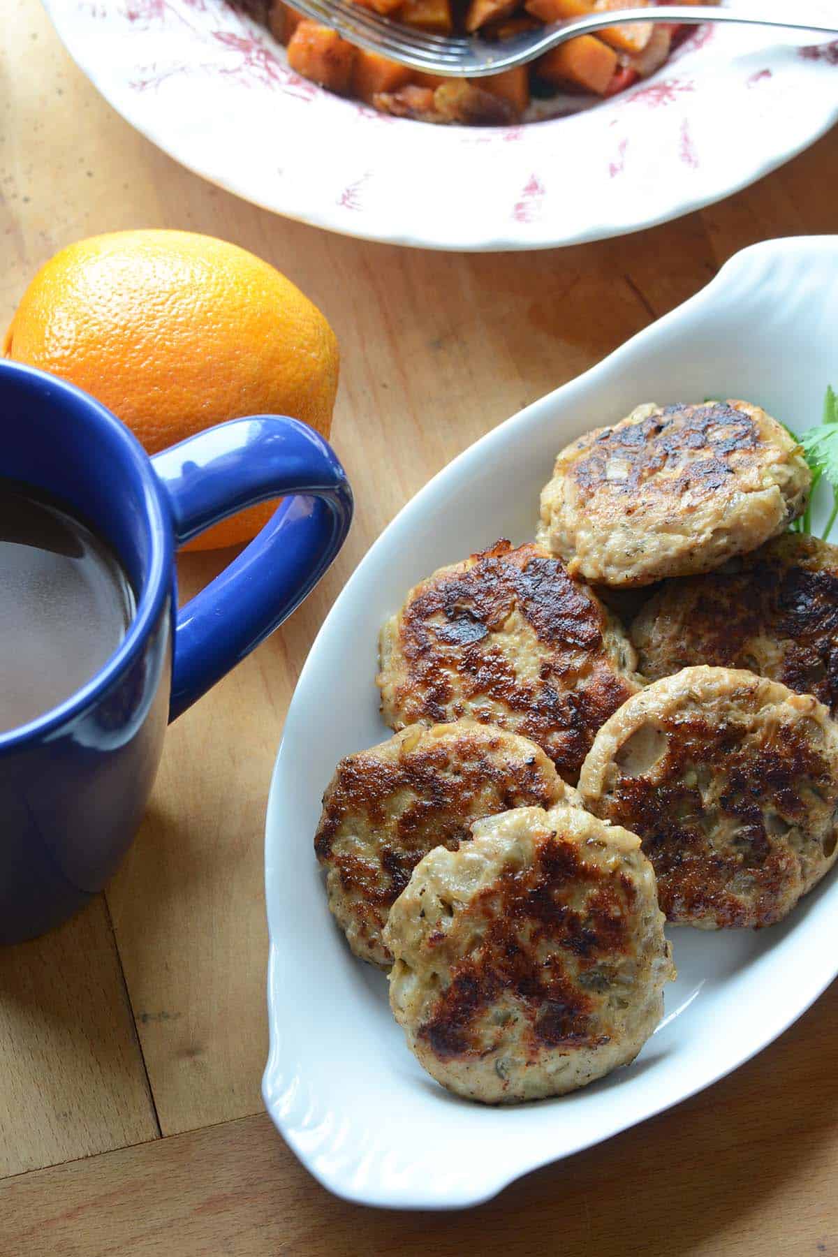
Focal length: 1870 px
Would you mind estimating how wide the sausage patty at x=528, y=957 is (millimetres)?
About 66 mm.
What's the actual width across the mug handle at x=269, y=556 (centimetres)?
About 3.6 cm.
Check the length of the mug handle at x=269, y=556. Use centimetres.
About 7.0 cm.
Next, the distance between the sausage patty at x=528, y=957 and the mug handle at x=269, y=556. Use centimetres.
About 10.4 cm.
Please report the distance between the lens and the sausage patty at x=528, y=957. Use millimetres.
About 401 mm.
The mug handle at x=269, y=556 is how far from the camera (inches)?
About 16.3 in.
